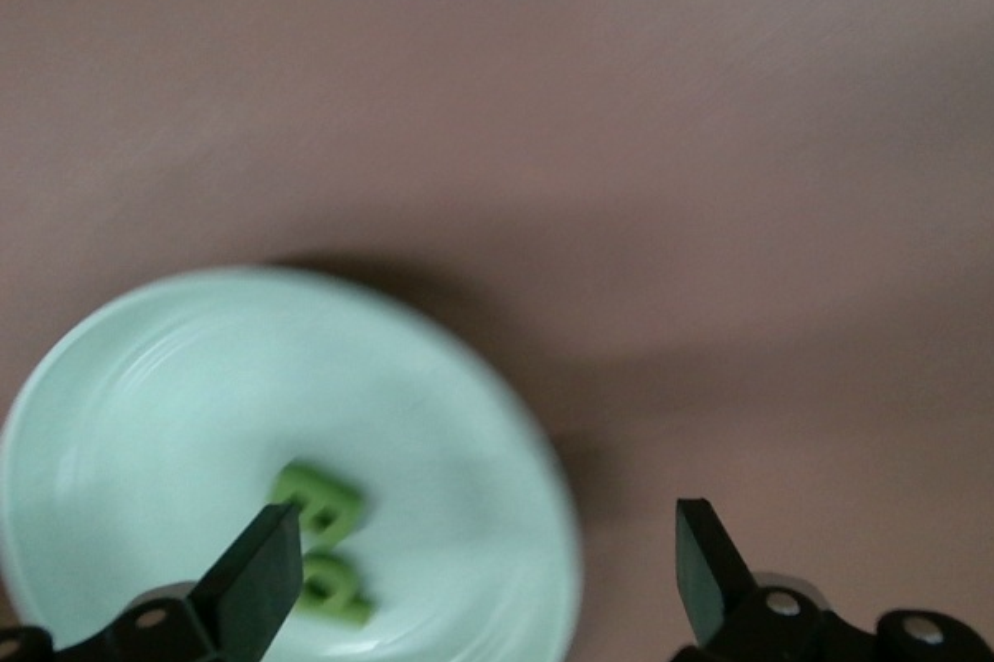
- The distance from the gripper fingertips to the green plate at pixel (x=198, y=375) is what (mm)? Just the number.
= 123
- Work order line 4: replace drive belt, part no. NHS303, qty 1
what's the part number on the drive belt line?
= NHS303
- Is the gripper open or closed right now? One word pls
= Open
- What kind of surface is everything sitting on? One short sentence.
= It's a plain, brownish-pink surface.
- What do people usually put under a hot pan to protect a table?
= A trivet
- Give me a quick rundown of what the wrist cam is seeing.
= A pale mint-green plate sits at the lower left with two small green letter-shaped pieces on it. Two black gripper fingers come in from the bottom edge, the left one overlapping the plate. The rest of the view is a plain brownish surface with soft shadows.
